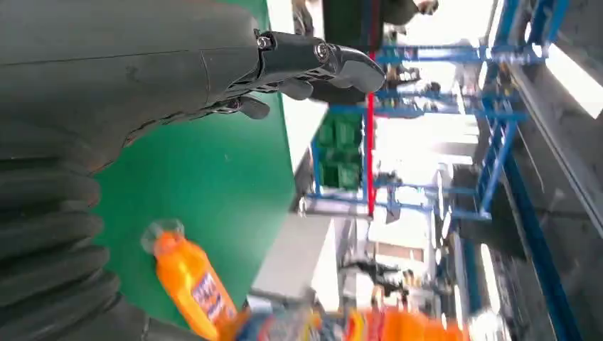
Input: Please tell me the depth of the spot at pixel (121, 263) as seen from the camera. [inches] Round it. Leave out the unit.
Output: 17
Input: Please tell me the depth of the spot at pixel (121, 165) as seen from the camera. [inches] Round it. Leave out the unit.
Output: 17
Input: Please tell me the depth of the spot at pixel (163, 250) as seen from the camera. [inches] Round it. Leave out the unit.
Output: 18
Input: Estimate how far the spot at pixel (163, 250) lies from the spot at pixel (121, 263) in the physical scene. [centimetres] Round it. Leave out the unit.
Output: 6
